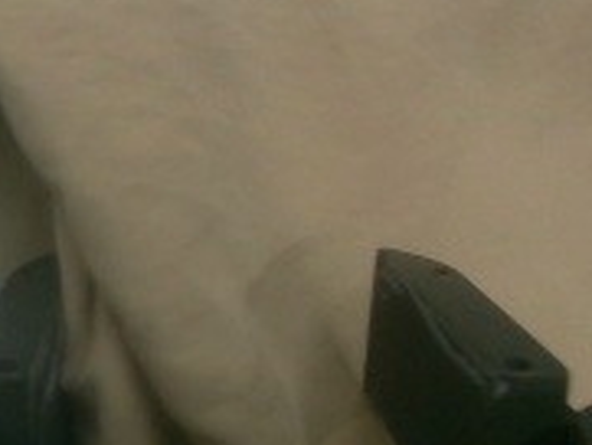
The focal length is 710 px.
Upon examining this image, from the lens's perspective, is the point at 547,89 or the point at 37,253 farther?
the point at 547,89

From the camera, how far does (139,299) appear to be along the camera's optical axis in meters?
0.073

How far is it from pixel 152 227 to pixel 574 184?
0.304 feet

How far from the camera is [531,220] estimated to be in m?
0.131

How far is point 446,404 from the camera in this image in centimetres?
7.8

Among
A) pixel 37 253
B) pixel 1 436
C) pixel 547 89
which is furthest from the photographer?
pixel 547 89

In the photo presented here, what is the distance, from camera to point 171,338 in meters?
0.074

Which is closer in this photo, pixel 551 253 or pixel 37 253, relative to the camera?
pixel 37 253

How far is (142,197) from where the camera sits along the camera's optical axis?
3.02 inches

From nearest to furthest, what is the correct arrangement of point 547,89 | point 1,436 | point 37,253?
point 1,436 → point 37,253 → point 547,89

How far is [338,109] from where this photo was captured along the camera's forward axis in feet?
0.365

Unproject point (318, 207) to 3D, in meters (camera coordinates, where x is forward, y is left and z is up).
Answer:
(0.104, -0.003, 0.002)

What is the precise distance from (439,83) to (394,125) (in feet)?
0.051

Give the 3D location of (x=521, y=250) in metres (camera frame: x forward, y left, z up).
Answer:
(0.127, -0.036, -0.005)

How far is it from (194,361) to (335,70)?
0.057m

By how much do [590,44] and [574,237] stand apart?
0.144ft

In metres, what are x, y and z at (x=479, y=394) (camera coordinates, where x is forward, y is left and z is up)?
(0.072, -0.017, -0.017)

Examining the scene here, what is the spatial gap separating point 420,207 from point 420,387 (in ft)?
0.132

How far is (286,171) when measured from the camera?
0.332ft

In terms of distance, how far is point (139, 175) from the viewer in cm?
7.8

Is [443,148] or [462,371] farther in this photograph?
[443,148]

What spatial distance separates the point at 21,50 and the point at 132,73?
0.013m

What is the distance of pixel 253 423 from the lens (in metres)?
0.076
